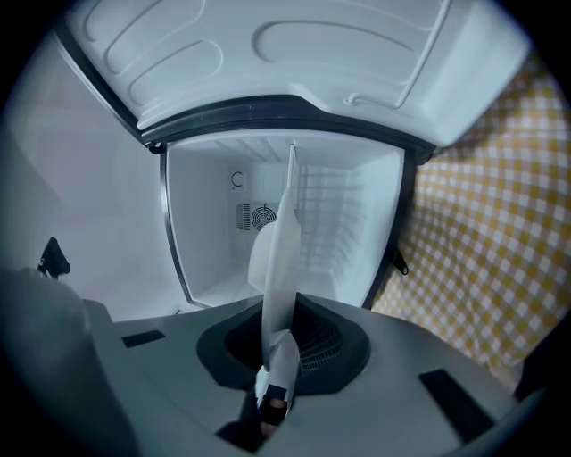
Q: Next, the distance between the spot at (404, 233) and the spot at (176, 189). [cm]
A: 44.5
Q: What's the camera depth reading for the spot at (205, 130) (cm)?
A: 15.3
Q: Checking: how far is the spot at (205, 130) from the spot at (223, 236) (cm)?
A: 32.6
Q: Camera distance of the spot at (403, 285) (cm)?
A: 18.2
Q: Who's closer to the camera, the spot at (176, 189) or the spot at (404, 233)?
A: spot at (404, 233)
Q: Can you tell me whether the spot at (339, 205) or the spot at (182, 162) is closer to the camera?
A: spot at (182, 162)
Q: Quick one: depth of the spot at (223, 236) (cm)?
A: 41.9
Q: The spot at (182, 162) is how far from the spot at (403, 285) (cm)?
A: 48.7
